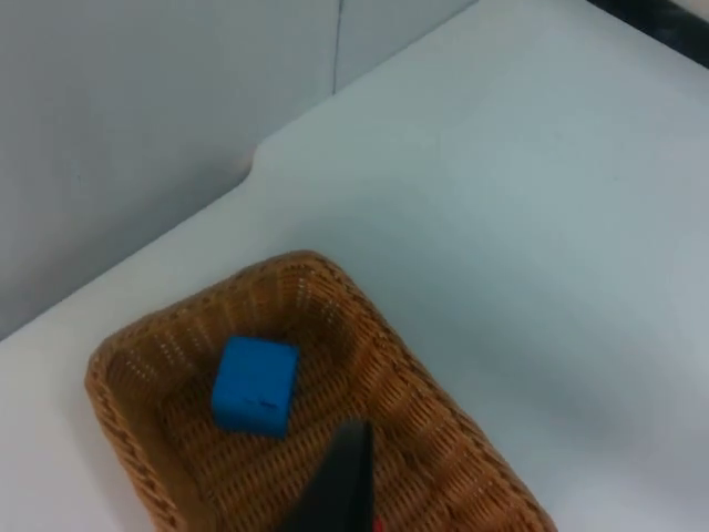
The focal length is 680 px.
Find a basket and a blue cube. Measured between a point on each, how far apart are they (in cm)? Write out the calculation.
Basket: pixel (122, 360), depth ≈ 46.4 cm
Blue cube: pixel (254, 385), depth ≈ 45.2 cm
Gap across the image ≈ 9.2 cm
Depth gap = 46.4 - 45.2 = 1.2 cm
Straight-line distance = √(gap across the image² + depth gap²) = √(9.2² + 1.2²) = 9.3 cm
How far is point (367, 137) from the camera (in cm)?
69.0
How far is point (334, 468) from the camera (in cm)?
9.5
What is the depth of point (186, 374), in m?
0.507
